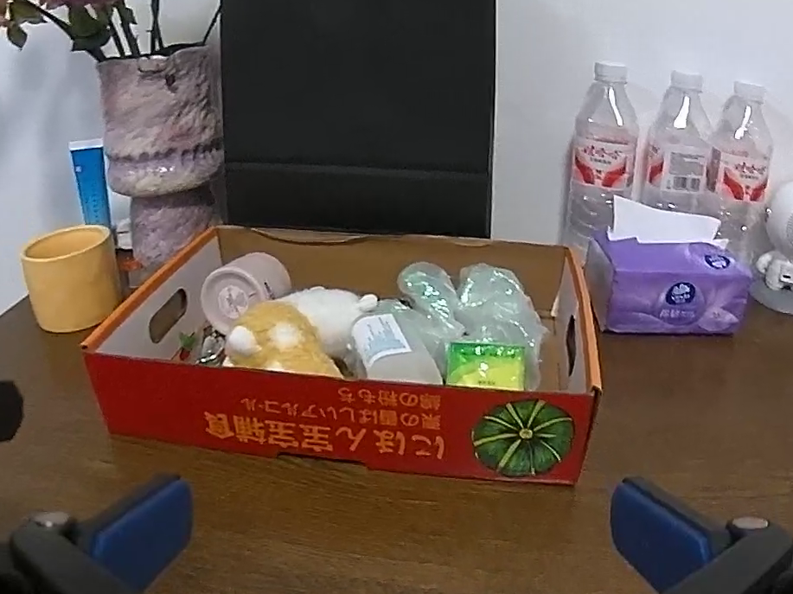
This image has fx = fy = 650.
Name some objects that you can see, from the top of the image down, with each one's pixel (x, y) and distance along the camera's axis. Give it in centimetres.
stone flower vase: [163, 139], 60.0 cm
clear plastic bottle: [742, 142], 56.1 cm
clear plastic bottle: [604, 144], 58.7 cm
blue white tube: [87, 156], 65.0 cm
clear plastic bottle: [676, 162], 58.2 cm
yellow mug: [70, 274], 54.1 cm
purple tissue pack: [636, 287], 53.2 cm
plush toy: [333, 314], 46.0 cm
plush toy: [271, 335], 41.7 cm
green packet: [476, 364], 40.8 cm
red cardboard box: [142, 390], 39.8 cm

